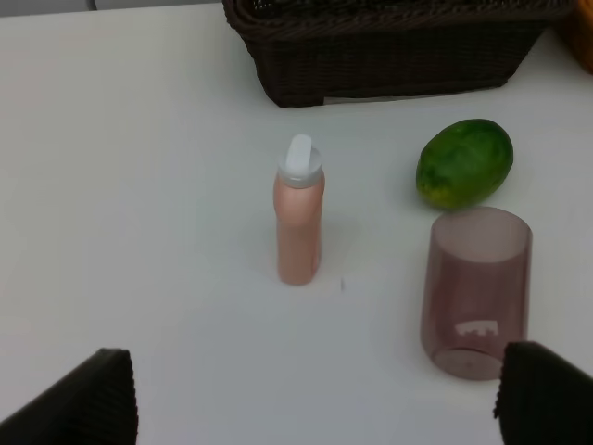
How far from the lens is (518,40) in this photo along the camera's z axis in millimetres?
479

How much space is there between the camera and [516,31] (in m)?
0.470

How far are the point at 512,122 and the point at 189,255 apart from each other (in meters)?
0.308

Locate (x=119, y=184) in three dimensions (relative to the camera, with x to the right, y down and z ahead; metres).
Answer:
(-0.149, -0.029, 0.479)

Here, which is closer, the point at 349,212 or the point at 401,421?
the point at 401,421

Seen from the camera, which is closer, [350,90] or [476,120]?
[476,120]

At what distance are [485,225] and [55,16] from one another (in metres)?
0.536

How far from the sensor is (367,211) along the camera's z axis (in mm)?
452

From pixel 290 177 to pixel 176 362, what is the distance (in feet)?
0.488

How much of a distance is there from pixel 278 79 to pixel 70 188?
20.0cm

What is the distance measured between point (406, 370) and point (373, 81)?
0.862 feet

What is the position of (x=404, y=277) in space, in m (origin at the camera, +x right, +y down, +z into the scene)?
(0.080, 0.043, 0.412)

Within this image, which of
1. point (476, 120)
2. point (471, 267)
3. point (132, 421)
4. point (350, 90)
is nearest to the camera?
point (132, 421)

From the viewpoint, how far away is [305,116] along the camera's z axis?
1.719ft

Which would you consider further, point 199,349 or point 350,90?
point 350,90

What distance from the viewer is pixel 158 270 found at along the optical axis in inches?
16.66

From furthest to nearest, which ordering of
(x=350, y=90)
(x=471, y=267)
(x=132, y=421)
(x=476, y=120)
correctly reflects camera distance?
(x=350, y=90) > (x=476, y=120) > (x=471, y=267) > (x=132, y=421)

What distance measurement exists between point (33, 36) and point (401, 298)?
491 millimetres

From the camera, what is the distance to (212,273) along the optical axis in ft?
1.376

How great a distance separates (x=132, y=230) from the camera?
448mm

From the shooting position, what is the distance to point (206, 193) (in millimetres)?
469

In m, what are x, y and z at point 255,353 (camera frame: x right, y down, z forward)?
(-0.027, 0.091, 0.379)

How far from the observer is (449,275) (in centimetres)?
34.8
